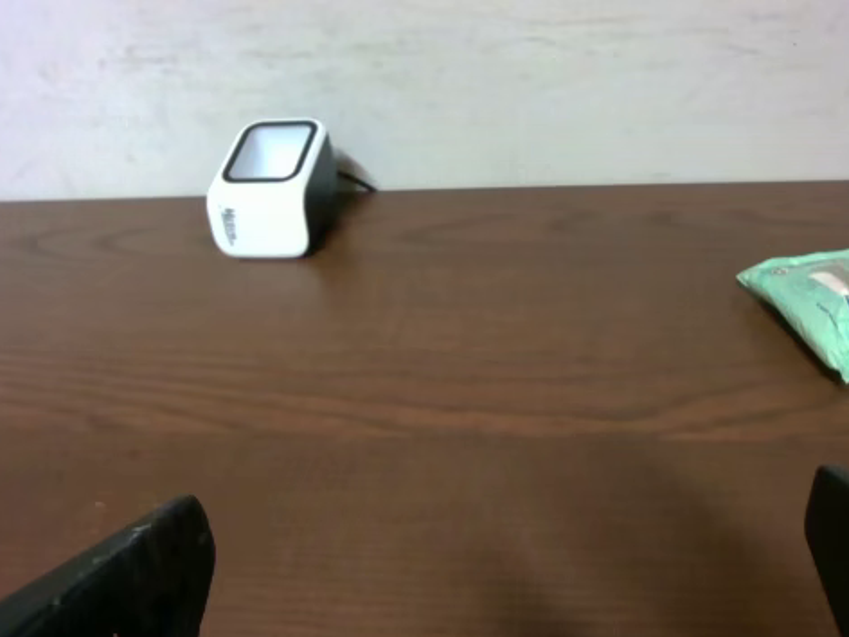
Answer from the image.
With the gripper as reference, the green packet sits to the right.
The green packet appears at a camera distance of 347 mm.
